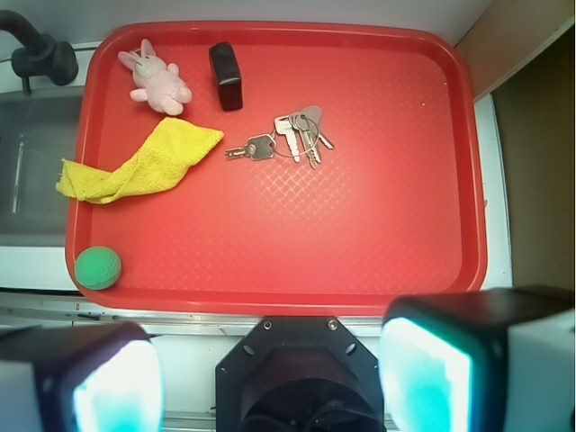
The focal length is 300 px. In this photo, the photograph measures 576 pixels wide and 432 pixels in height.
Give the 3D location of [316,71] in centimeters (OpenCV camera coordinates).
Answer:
(4.5, -15.6, 30.6)

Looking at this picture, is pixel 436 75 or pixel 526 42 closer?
pixel 526 42

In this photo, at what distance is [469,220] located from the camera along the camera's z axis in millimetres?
281

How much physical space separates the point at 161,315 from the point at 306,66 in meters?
0.291

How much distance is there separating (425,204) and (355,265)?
0.093 meters

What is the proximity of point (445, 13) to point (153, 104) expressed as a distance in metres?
0.306

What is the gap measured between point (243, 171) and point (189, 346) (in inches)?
6.95

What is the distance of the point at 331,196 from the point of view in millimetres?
288

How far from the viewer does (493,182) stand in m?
0.301

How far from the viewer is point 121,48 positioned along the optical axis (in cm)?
31.2

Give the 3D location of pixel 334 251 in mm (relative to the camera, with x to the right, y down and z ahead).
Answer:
(57, 29, 281)

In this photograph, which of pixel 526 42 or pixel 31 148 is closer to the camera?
pixel 526 42

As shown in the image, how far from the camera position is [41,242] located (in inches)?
11.66

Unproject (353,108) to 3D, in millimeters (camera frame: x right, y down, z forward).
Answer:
(81, -115, 300)

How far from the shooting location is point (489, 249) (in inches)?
11.49

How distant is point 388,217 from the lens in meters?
0.286

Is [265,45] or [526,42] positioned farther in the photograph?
[265,45]

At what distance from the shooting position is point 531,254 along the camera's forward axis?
0.269 m

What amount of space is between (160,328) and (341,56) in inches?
13.10

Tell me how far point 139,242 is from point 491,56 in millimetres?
384

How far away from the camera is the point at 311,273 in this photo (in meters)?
0.278
